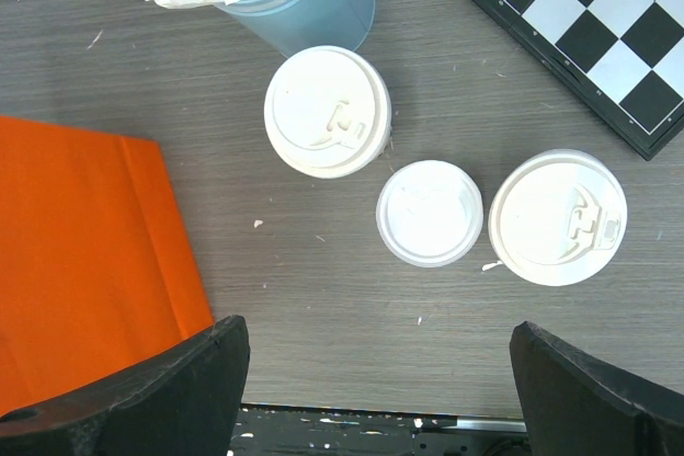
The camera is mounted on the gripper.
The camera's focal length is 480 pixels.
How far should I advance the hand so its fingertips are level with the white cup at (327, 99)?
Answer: 21.3 centimetres
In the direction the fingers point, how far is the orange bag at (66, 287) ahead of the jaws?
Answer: 11.9 centimetres
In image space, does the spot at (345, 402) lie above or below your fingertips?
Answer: Below
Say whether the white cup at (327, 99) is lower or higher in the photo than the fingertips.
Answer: Higher
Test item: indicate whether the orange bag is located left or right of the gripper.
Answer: Left
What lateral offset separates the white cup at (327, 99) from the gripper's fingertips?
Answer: 3.7 centimetres left
